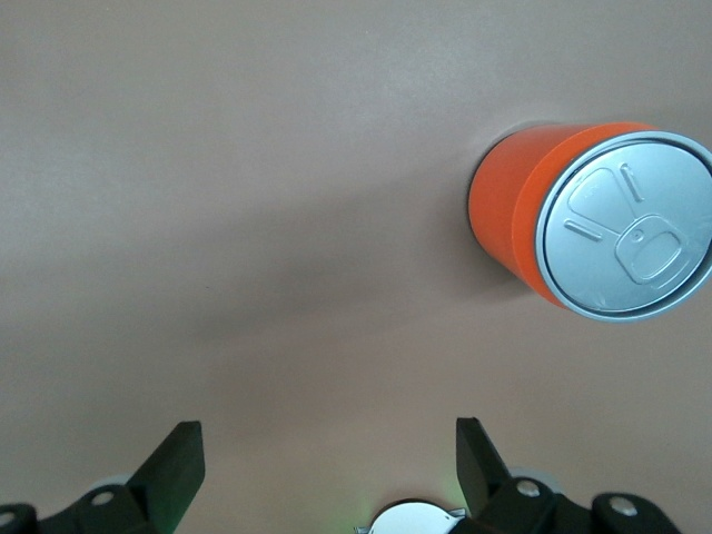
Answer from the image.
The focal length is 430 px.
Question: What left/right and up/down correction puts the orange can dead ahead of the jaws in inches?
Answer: right 8.3 / up 3.3

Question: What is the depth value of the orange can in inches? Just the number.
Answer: 14.1

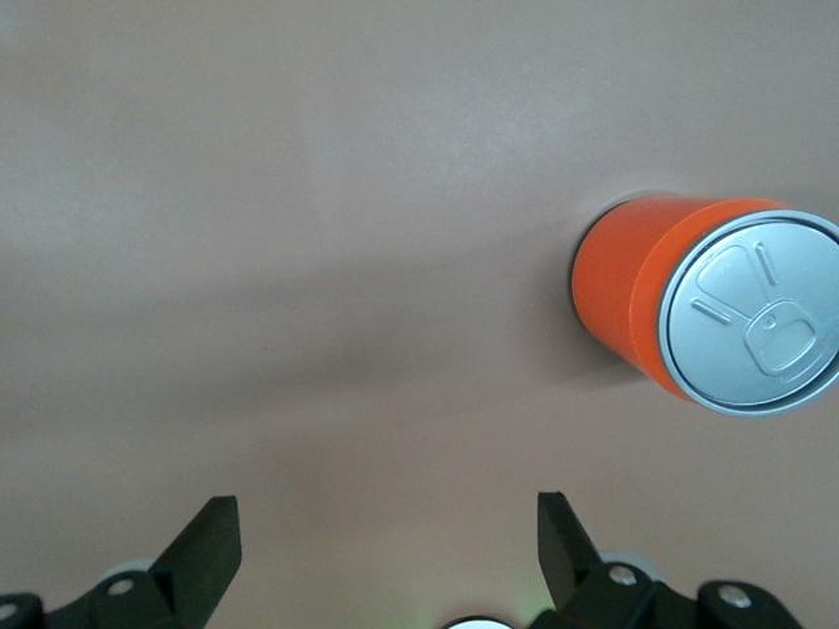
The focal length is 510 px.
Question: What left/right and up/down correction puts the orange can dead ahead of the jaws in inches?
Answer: right 9.3 / up 2.0

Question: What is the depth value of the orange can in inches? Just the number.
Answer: 15.2

